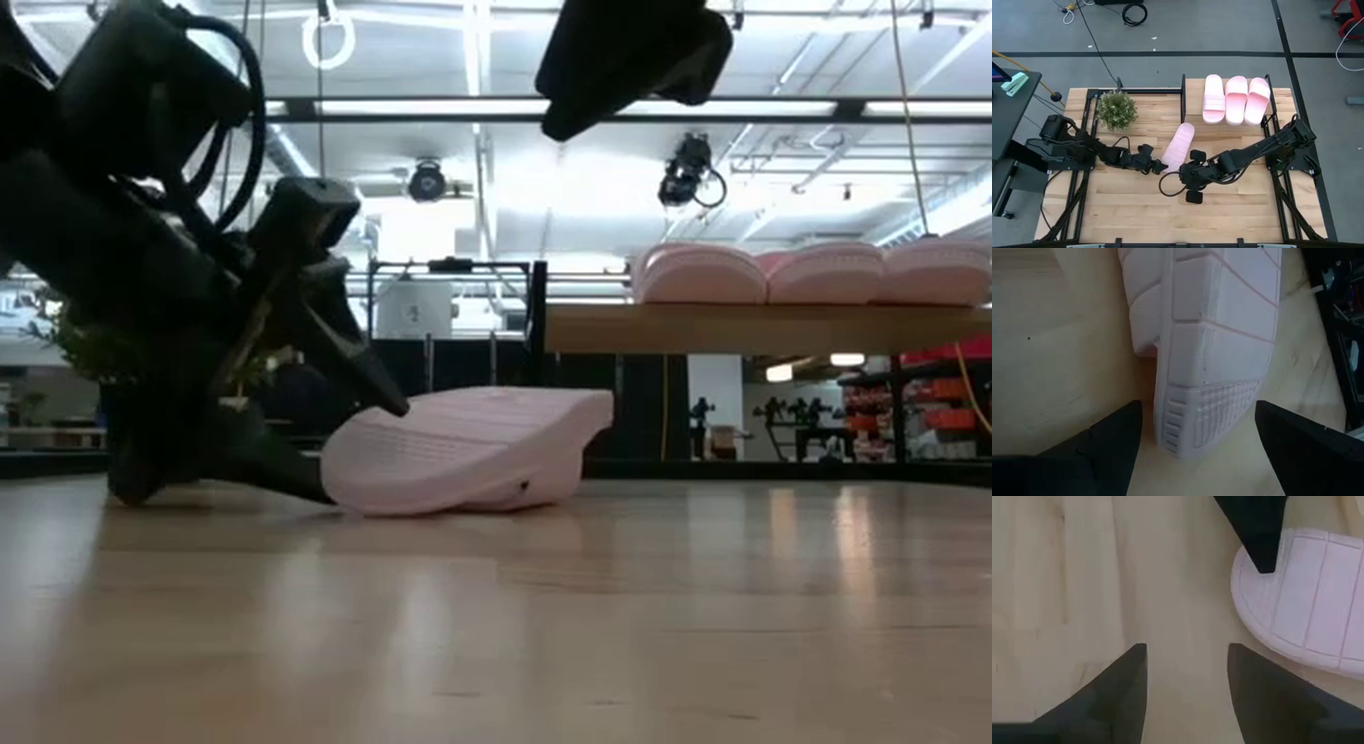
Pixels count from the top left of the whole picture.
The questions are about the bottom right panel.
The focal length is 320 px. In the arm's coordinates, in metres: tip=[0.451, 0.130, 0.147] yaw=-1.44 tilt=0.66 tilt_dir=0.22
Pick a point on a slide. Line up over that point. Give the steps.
Slide: pixel (1358, 612)
Going straight down, the gripper lands at: (1186, 678)
Offset right in the image ≈ 0.119 m
Offset up in the image ≈ 0.042 m
Image right, in the arm's axes = (cos(yaw), sin(yaw)) = (cos(-1.44), sin(-1.44)) = (0.130, -0.991)
Image up, in the arm's axes = (-sin(yaw), cos(yaw)) = (0.991, 0.130)
Move = offset right × image right + offset up × image up = 0.119 × (0.130, -0.991) + 0.042 × (0.991, 0.130) = (0.057, -0.112) m
Goal = tip + move = (0.451, 0.130) + (0.057, -0.112) = (0.508, 0.018) m
Distance to move = √(0.057² + (-0.112)²) = 0.126 m
Lined up to begin with (within 0.02 m)? 0.126 ≥ 0.02, so no
